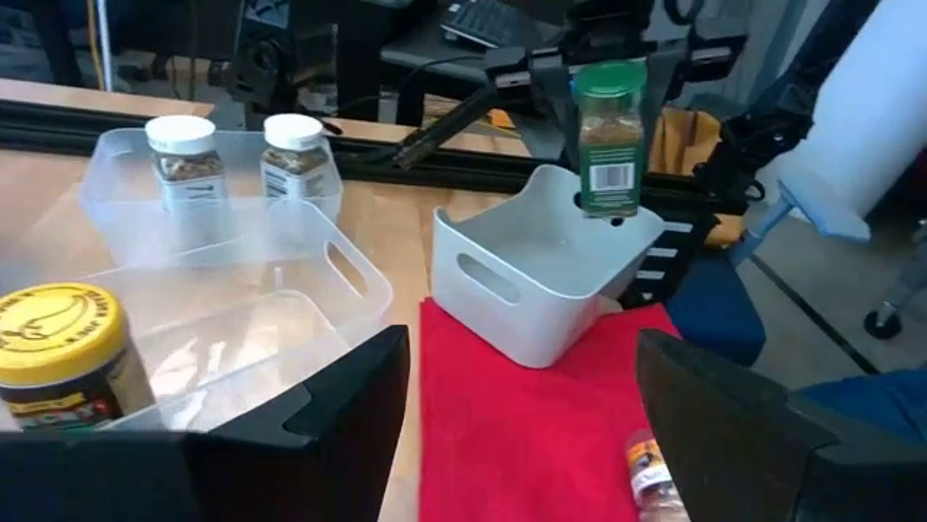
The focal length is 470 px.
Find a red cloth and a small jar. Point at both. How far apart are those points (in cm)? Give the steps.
Red cloth: pixel (526, 428), depth ≈ 31.4 cm
Small jar: pixel (297, 164), depth ≈ 38.0 cm
Gap across the image ≈ 26.1 cm
Depth gap = 38.0 - 31.4 = 6.6 cm
Total distance = sqrt(gap across the image^2 + depth gap^2) = sqrt(26.1^2 + 6.6^2) = 26.9 cm
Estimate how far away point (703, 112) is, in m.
1.03
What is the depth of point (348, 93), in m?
0.80
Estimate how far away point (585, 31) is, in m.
0.34
